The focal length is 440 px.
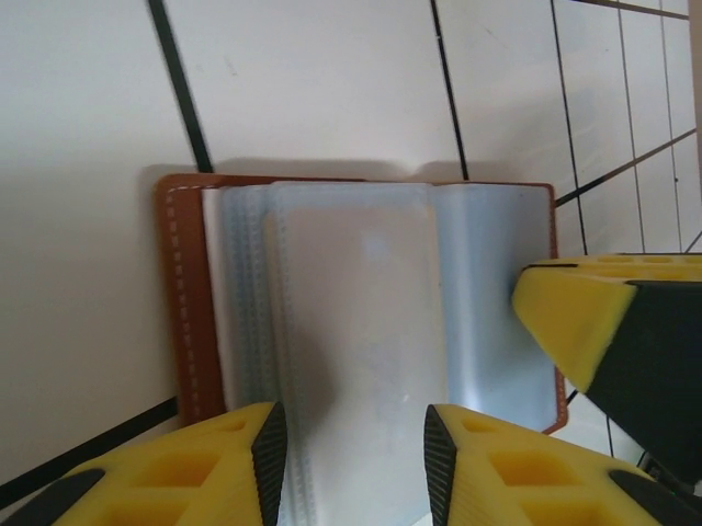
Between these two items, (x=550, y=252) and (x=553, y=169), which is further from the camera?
(x=553, y=169)

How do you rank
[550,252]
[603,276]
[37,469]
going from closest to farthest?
[37,469], [603,276], [550,252]

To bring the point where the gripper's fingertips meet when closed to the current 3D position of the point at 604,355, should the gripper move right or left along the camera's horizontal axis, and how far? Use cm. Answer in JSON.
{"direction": "right", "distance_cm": 7.0}

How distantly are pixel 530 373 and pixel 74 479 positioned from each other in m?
0.152

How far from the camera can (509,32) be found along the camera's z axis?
0.185 metres

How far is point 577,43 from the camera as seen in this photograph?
0.231 metres

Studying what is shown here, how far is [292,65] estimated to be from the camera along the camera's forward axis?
11.3cm

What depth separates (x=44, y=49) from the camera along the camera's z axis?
78 mm

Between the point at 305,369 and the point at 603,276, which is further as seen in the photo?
the point at 603,276

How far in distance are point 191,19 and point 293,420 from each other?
0.093 metres

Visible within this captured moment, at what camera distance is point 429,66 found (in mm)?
150

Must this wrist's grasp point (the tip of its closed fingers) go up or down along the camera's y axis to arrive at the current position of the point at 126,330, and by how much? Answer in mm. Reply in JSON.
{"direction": "up", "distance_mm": 21}

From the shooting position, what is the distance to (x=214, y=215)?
0.094 metres

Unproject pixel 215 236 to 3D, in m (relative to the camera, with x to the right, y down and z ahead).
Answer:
(-0.029, -0.006, 0.094)

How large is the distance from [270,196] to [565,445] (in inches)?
2.90

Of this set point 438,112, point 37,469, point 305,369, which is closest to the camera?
point 37,469

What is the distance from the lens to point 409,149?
0.143m

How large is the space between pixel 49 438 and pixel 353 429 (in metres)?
0.066

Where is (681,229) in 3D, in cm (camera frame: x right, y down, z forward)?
(29.1, -3.1, 37.5)

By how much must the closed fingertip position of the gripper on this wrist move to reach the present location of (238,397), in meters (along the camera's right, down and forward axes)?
(-0.026, -0.005, 0.001)

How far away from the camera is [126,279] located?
87 mm

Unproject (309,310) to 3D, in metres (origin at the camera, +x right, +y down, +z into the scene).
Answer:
(-0.009, 0.011, 0.104)

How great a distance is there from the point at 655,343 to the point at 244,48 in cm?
12.9

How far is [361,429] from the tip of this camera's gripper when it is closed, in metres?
0.022

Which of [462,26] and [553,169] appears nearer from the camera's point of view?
[462,26]

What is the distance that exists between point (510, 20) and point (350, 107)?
109 mm

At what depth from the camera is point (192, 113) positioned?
9.6cm
